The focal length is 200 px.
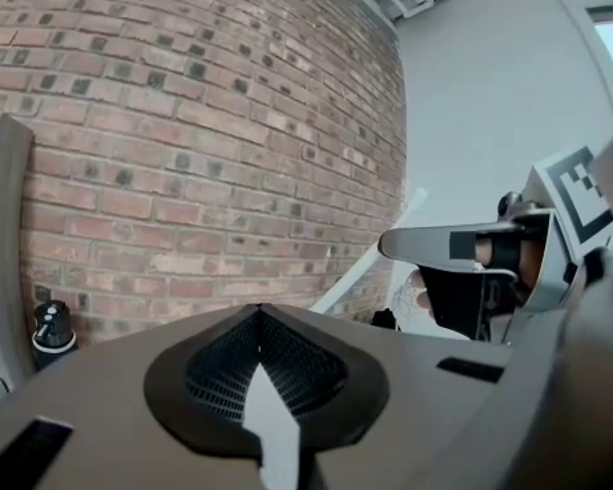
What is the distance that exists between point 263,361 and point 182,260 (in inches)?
15.20

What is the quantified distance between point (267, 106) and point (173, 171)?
0.31m

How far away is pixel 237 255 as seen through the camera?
0.49 m

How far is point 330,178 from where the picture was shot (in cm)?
64.7

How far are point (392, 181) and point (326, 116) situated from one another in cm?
49.5

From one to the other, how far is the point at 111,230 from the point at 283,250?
437 mm

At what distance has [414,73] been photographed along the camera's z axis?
0.91 metres

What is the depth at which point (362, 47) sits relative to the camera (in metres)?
0.67

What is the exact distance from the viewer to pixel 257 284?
1.786 feet

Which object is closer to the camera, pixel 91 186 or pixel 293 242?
pixel 91 186

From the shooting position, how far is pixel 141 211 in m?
0.32

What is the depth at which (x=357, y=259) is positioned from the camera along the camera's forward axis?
2.715 ft

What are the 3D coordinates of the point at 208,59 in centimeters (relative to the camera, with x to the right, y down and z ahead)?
(-21.5, -44.6, 31.5)

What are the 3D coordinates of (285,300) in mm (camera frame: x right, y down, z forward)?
(-62, 174, 624)

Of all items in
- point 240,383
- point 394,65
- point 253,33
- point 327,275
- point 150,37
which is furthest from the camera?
point 394,65

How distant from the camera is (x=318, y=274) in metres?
0.69

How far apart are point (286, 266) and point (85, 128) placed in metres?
0.61

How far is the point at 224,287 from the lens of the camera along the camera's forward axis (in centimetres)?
48.2

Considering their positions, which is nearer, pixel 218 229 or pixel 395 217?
pixel 218 229

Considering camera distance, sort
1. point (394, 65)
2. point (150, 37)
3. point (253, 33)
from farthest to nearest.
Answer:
point (394, 65) > point (253, 33) > point (150, 37)

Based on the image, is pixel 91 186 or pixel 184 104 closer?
pixel 91 186

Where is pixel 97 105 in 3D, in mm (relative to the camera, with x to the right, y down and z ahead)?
(-403, -268, 198)

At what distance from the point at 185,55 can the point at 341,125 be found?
53.8cm
